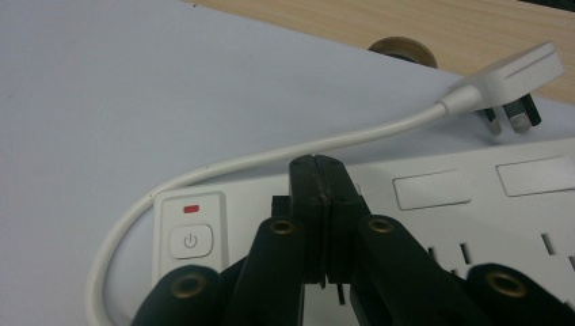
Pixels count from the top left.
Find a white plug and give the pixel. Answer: (509, 78)
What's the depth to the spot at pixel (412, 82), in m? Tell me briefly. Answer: 0.171 m or so.
